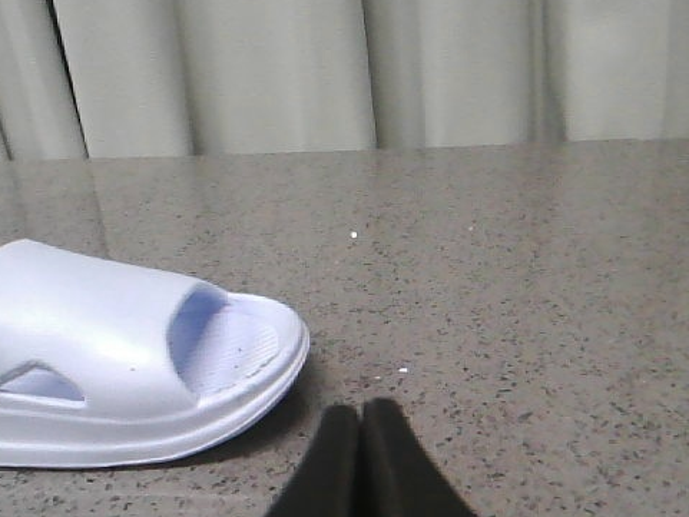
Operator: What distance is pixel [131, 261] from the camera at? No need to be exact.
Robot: ~0.42 metres
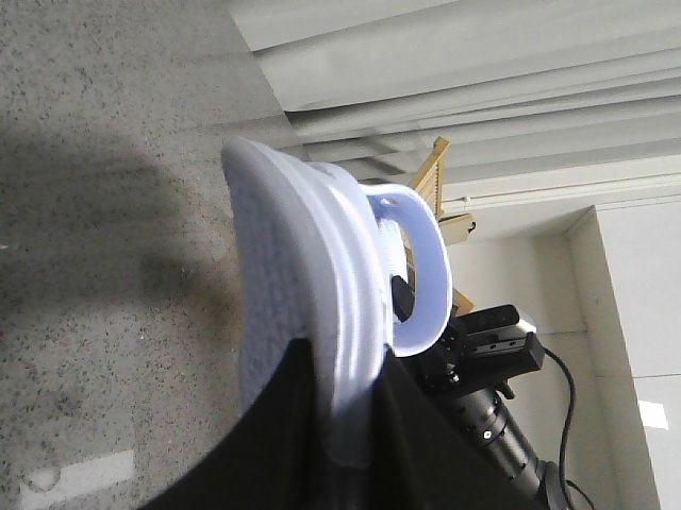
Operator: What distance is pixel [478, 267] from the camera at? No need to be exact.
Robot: ~1.92 metres
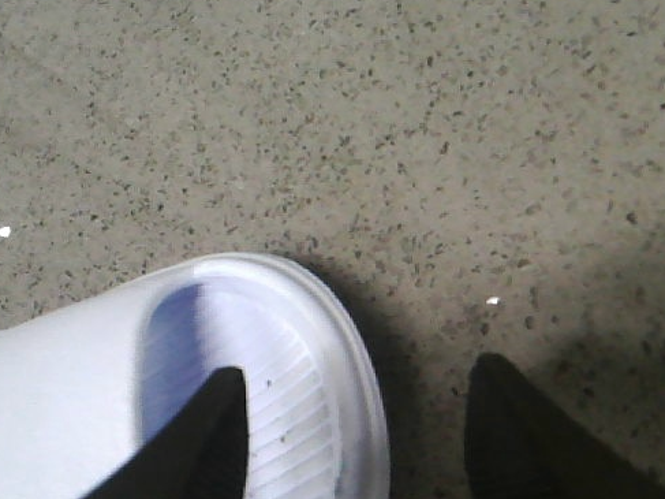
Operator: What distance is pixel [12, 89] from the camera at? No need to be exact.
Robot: ~0.31 metres
